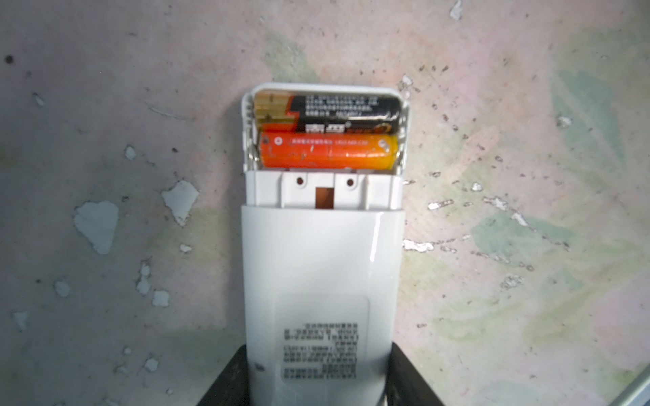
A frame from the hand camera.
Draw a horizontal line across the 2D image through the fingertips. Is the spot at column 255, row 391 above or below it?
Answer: Below.
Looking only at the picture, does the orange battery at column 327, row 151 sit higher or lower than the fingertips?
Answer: Higher.
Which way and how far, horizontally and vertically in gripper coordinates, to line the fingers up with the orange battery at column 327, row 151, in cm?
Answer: Right: 0.4 cm and up: 7.4 cm.
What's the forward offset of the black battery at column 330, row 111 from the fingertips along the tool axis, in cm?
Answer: About 1.6 cm.
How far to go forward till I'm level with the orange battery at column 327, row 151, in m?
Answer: Approx. 0.012 m.
